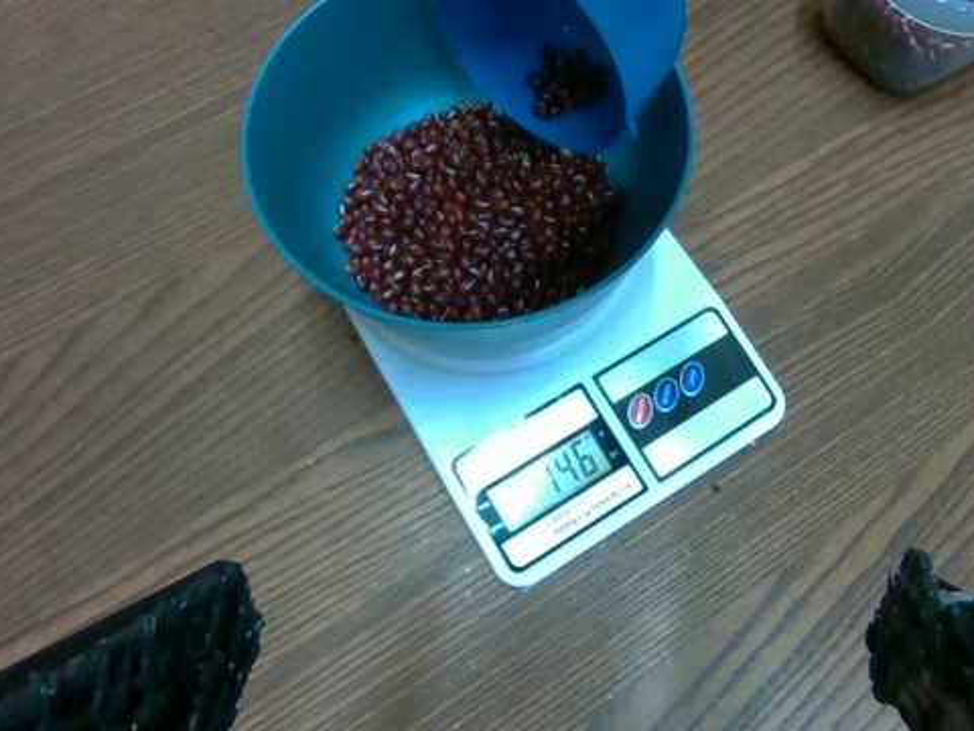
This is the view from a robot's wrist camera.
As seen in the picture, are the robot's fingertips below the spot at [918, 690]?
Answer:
no
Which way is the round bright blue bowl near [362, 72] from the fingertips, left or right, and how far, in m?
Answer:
left by 0.095m
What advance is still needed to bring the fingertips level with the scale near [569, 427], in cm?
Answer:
roughly 18.1cm
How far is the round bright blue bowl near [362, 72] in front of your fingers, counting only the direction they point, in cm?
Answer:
roughly 24.3cm
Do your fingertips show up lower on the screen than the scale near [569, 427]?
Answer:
yes
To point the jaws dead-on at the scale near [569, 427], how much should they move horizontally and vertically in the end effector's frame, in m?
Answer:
left by 0.004m, down by 0.081m
